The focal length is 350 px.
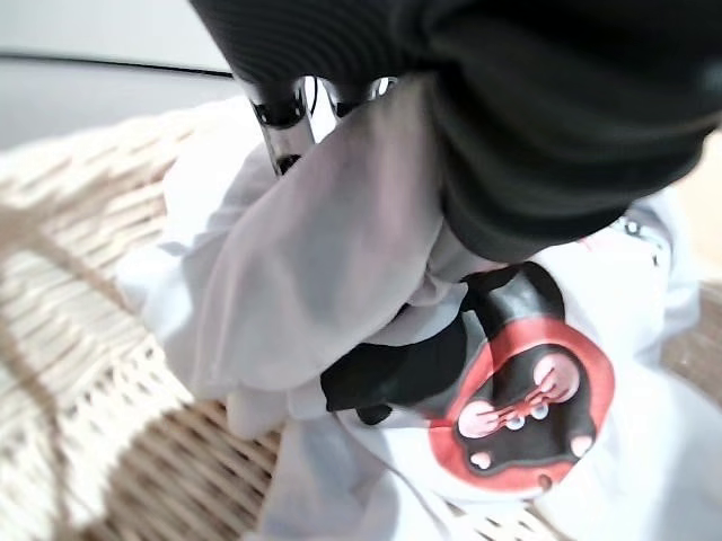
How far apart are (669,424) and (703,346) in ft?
0.217

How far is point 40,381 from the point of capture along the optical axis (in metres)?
0.125

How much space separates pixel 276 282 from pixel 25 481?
11.6 centimetres

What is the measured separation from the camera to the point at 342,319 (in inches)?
3.62

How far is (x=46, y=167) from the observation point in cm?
12.1

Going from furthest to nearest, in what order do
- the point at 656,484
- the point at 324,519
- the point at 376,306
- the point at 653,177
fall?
the point at 656,484 > the point at 324,519 > the point at 376,306 > the point at 653,177

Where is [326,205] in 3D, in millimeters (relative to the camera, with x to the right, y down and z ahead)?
(-10, -20, 83)

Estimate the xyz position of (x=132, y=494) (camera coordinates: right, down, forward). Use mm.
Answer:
(-83, 72, 125)

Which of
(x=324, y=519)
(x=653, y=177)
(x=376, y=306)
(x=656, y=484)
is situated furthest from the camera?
(x=656, y=484)

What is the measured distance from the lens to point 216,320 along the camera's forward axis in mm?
101

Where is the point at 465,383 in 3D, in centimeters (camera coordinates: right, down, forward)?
(3.6, 3.4, 13.0)

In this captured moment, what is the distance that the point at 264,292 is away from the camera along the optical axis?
0.302ft

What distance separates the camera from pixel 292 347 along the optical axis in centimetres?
9.7

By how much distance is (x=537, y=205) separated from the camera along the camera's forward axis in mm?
62

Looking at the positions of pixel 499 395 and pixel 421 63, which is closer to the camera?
pixel 421 63

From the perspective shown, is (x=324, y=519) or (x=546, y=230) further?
(x=324, y=519)

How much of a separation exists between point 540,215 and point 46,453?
17.0cm

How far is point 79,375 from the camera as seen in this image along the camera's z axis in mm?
134

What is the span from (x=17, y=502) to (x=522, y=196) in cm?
17.2

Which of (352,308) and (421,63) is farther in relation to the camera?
(352,308)

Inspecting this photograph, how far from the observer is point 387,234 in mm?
81

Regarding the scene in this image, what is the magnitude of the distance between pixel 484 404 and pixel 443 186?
9.2 cm

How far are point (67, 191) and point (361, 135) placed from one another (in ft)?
0.380
